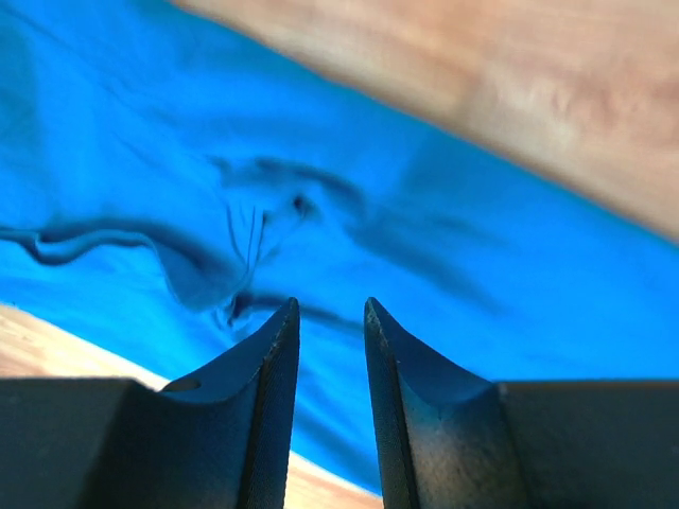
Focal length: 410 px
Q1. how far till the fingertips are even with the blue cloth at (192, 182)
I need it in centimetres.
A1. The blue cloth: 6.6cm.

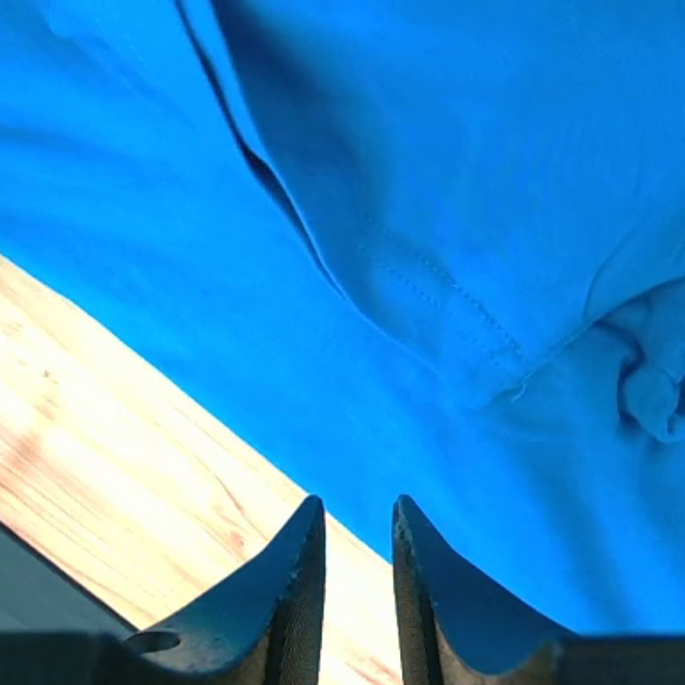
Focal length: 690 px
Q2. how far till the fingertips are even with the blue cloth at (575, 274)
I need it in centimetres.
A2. The blue cloth: 4.7cm.

